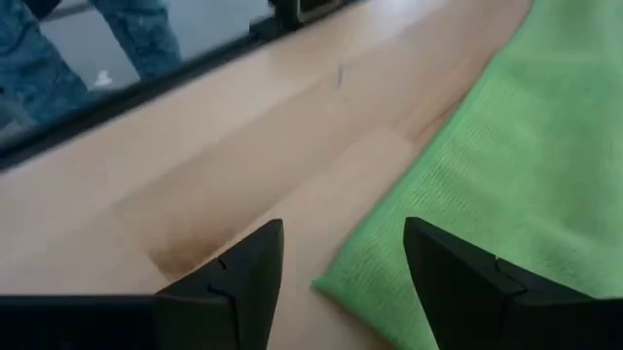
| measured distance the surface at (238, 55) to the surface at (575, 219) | 216 millimeters. |
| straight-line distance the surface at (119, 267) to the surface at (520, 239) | 181 millimeters. |
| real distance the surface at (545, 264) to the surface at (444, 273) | 102 millimeters. |
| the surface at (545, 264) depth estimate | 146 millimeters. |
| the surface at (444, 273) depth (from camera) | 80 millimeters. |
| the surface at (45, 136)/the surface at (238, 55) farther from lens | The surface at (238, 55). |
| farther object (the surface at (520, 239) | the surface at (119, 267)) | The surface at (520, 239). |
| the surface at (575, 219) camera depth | 163 millimeters. |
